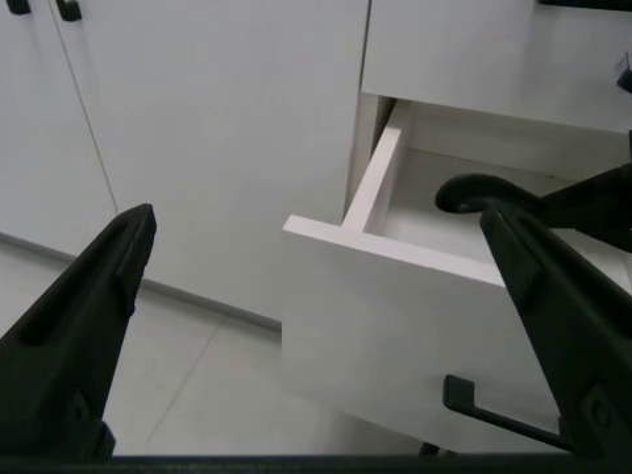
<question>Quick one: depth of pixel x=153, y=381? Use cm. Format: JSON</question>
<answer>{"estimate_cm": 70.6}</answer>
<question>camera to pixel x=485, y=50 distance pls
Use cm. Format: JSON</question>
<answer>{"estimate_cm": 39.6}</answer>
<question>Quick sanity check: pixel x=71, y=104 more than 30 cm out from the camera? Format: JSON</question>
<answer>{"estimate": true}</answer>
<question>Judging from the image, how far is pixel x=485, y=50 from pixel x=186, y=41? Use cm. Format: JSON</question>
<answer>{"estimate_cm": 31.0}</answer>
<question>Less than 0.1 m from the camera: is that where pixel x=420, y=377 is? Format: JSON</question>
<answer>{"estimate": false}</answer>
